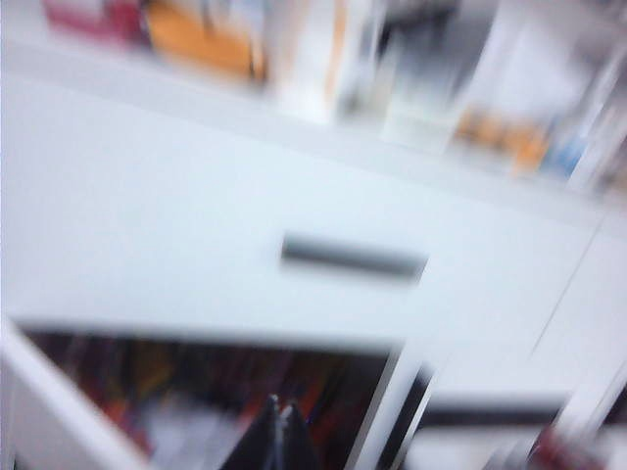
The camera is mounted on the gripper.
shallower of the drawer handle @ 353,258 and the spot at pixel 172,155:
the spot at pixel 172,155
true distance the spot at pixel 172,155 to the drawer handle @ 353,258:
19.1 centimetres
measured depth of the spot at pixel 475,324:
53.2 centimetres
